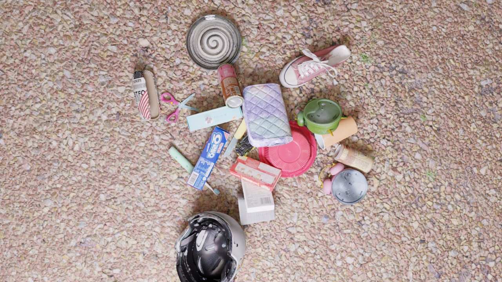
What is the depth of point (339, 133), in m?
1.12
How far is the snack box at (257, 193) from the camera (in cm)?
113.7
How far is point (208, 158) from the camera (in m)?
1.13
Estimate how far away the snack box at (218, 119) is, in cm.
115.0
